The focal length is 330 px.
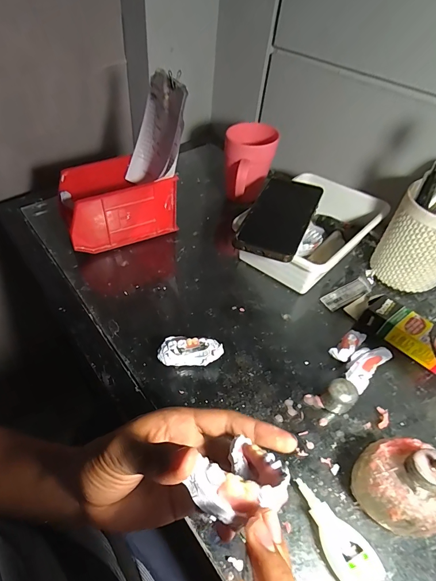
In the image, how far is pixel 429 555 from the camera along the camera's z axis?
0.271m

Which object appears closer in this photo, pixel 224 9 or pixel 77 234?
pixel 77 234

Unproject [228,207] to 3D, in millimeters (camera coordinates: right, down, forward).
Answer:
(4, -126, 608)

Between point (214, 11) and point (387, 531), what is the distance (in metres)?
0.804

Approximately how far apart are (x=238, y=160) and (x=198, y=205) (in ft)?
0.309

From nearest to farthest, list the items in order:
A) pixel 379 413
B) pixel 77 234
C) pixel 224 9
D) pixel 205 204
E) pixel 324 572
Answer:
pixel 324 572 → pixel 379 413 → pixel 77 234 → pixel 205 204 → pixel 224 9

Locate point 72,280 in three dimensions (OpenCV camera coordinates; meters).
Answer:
(-0.218, -0.009, 0.459)

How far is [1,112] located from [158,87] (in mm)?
271

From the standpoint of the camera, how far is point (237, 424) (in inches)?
9.14

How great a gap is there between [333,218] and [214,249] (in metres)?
0.187

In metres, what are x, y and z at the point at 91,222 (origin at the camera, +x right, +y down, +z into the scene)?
(-0.186, -0.087, 0.465)

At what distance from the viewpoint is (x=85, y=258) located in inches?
19.04

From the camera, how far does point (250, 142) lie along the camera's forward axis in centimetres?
57.6

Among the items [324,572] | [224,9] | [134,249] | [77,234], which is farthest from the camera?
[224,9]

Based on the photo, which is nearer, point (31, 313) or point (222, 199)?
point (222, 199)

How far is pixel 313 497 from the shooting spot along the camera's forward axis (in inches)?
10.96

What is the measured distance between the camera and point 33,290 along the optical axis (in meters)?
0.749

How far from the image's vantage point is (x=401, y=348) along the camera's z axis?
0.421 m

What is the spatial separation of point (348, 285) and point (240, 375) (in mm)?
209

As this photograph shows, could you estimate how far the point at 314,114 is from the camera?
0.718m

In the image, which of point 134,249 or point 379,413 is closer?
point 379,413

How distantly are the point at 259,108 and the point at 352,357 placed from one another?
20.57 inches

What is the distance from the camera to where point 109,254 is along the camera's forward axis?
0.498 meters
